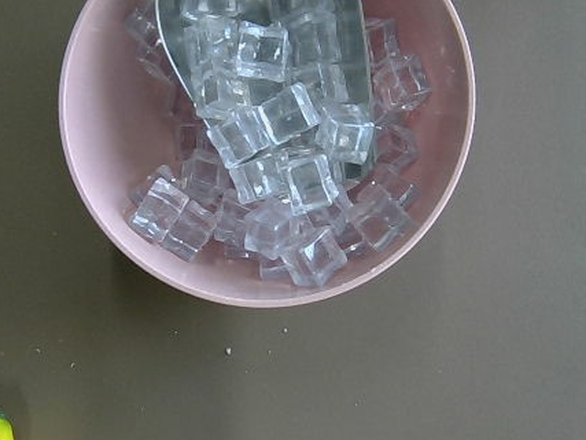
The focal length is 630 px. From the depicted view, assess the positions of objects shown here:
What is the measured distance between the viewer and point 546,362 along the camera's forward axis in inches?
15.41

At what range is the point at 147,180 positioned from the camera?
0.35 m

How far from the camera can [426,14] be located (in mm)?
328

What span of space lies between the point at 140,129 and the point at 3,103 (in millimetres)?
108

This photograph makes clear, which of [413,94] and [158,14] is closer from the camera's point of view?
[158,14]

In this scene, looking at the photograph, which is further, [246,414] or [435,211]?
[246,414]

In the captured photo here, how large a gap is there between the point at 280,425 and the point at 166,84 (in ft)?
0.71

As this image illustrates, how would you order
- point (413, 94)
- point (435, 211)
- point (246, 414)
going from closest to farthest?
point (435, 211) < point (413, 94) < point (246, 414)

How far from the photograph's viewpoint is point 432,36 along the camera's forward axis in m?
0.33

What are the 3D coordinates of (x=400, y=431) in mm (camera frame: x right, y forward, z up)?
(66, 388, -130)

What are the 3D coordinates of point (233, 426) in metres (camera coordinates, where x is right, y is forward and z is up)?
(-0.037, 0.389, -0.129)

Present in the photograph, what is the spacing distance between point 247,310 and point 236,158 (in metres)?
0.12

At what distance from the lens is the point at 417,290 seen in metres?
0.40

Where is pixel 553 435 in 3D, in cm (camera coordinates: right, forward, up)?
(15.8, 38.8, -13.1)

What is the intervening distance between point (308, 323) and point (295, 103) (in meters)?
0.15

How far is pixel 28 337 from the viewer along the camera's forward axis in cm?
39.5

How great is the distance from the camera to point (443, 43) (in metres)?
0.33

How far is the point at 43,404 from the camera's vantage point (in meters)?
0.39

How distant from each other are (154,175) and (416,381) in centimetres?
20.1

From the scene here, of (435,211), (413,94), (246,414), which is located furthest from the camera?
(246,414)

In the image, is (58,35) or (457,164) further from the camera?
(58,35)

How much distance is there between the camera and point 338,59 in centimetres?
31.9

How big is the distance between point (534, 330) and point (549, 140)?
0.12 meters
